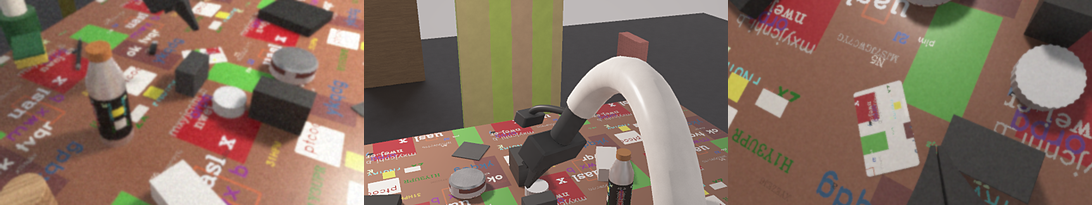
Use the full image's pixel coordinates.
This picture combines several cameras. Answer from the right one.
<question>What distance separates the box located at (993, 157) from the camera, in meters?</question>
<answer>The camera is 0.166 m from the box located at (993, 157).</answer>
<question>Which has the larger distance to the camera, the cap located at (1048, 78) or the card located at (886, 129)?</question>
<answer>Looks like the card.</answer>
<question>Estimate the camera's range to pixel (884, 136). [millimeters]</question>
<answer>Close to 239 mm.</answer>
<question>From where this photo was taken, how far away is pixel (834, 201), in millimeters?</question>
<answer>242 mm, roughly.</answer>
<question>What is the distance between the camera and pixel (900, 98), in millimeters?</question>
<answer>The camera is 240 mm from pixel (900, 98).</answer>
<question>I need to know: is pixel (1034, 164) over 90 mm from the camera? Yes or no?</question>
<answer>Yes</answer>
